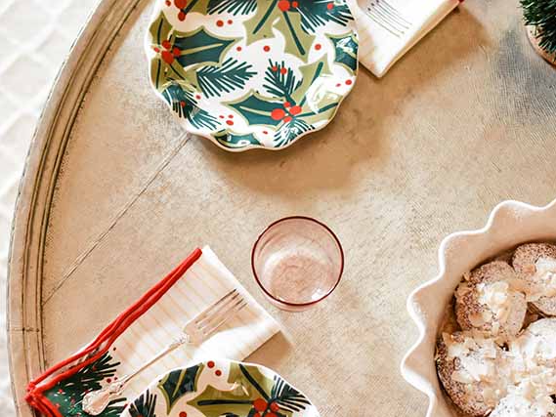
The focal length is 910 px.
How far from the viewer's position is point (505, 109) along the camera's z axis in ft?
3.64

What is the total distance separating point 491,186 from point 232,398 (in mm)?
393

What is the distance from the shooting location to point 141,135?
109 centimetres

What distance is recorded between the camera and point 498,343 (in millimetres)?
995

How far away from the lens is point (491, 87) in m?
1.11

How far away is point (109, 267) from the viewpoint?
1058 millimetres

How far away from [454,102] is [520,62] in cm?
10

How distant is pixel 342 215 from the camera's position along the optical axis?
108 cm

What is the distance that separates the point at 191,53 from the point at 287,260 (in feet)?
0.93

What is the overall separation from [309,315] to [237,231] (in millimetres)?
128

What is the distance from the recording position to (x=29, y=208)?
3.46 feet

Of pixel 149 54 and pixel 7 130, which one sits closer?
pixel 149 54

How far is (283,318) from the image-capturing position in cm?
106

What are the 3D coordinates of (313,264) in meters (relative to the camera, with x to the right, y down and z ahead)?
(0.04, 0.06, 1.07)

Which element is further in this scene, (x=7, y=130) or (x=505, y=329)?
(x=7, y=130)

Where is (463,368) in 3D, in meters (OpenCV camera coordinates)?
(0.20, 0.17, 0.97)

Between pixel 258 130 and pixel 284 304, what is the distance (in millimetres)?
210

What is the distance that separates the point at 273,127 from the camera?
1.10 meters

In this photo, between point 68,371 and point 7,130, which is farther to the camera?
point 7,130

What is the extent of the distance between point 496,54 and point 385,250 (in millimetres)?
282

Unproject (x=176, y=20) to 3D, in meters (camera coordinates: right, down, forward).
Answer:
(-0.12, -0.23, 1.11)
